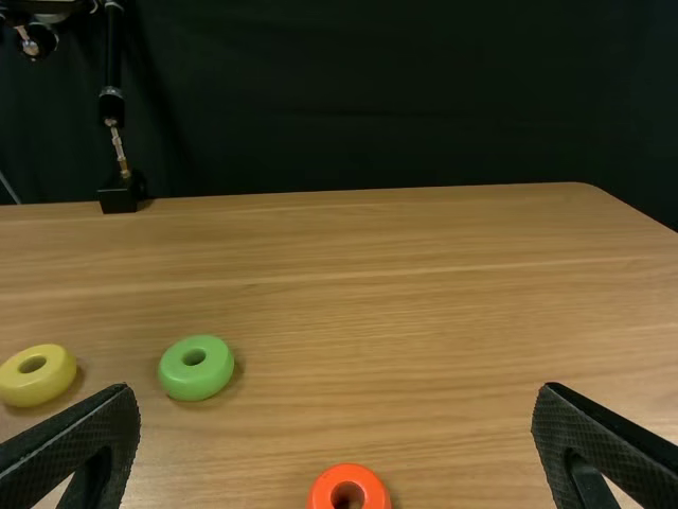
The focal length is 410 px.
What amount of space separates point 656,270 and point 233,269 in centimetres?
44.2

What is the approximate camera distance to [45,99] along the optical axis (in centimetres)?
62.4

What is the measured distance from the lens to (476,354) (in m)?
0.32

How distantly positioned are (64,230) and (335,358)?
0.41 meters

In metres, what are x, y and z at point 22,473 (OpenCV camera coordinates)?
(-0.047, 0.033, 0.062)

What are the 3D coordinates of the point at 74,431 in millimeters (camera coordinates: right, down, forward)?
(-47, 32, 74)

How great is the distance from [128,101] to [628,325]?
716 mm

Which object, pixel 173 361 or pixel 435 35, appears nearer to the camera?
pixel 173 361

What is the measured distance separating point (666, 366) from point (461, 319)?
0.502 feet

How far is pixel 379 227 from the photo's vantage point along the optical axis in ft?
1.69

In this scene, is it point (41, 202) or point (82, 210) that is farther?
point (41, 202)

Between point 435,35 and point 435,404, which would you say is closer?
point 435,404

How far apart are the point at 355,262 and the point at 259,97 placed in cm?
35.3

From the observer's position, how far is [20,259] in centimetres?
45.9

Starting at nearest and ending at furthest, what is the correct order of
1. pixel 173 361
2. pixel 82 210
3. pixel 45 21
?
1. pixel 173 361
2. pixel 45 21
3. pixel 82 210

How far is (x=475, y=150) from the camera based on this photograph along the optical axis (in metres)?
0.69

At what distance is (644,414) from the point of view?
274mm

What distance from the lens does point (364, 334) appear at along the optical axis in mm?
345

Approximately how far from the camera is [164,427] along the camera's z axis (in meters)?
0.27

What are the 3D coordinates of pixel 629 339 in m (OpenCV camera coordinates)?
(0.246, 0.069, 0.336)

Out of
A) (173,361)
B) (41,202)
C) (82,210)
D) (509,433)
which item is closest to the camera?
(509,433)

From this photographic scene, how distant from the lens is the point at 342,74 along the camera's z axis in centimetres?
62.9

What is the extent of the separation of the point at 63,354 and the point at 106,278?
13.8 cm
